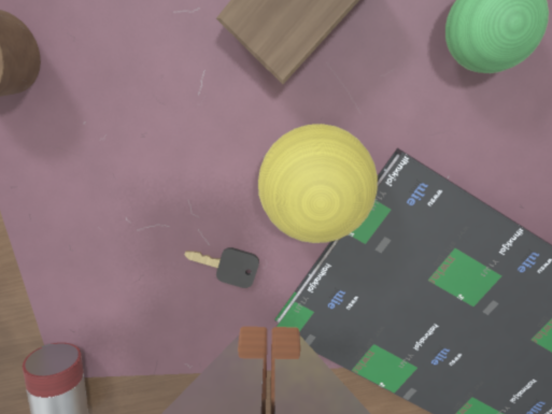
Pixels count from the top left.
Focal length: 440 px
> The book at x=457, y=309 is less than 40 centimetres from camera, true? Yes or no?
yes
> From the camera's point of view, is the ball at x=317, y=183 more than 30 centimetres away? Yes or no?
no
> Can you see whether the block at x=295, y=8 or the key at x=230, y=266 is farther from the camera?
the key
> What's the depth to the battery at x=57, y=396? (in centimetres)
25.9 centimetres
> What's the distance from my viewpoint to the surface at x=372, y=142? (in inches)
9.1 inches
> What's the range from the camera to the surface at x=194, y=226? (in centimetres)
25.2 centimetres
